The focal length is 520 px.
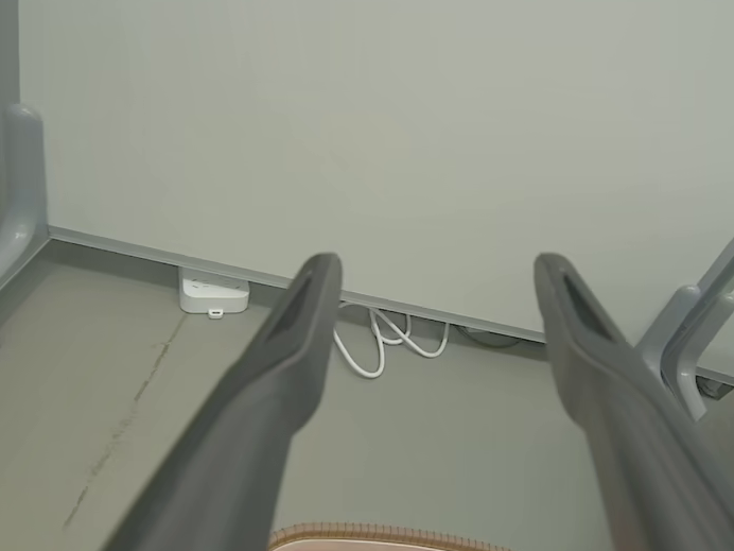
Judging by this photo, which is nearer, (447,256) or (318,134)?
(318,134)

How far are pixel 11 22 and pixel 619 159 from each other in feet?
2.413

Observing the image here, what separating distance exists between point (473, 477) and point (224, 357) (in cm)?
37.4

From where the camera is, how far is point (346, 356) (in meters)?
0.798

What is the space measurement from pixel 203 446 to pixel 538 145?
2.109 ft

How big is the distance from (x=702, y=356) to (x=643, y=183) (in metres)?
0.410

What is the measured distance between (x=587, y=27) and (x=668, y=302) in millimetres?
477

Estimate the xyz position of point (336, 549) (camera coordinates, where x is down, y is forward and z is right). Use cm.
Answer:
(22.7, 45.6, -2.3)

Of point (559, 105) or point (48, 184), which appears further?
point (48, 184)

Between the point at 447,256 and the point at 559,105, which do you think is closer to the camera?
the point at 559,105

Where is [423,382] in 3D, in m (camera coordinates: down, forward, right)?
(0.163, 0.804, 0.089)

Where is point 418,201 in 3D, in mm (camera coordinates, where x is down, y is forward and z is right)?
(-101, 696, 71)

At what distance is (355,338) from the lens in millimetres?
842

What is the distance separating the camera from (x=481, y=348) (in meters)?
0.889

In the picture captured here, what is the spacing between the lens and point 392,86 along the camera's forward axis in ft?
1.980

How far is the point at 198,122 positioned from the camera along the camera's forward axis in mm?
649

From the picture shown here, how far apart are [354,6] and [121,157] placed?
0.349 meters

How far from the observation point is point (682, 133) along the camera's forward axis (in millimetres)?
608

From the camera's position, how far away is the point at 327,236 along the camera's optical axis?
740 millimetres

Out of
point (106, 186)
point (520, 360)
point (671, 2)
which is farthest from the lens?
point (520, 360)

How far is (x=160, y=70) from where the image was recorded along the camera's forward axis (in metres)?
0.614

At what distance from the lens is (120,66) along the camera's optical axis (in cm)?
61.5

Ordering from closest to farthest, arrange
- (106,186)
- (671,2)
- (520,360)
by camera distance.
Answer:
(671,2)
(106,186)
(520,360)
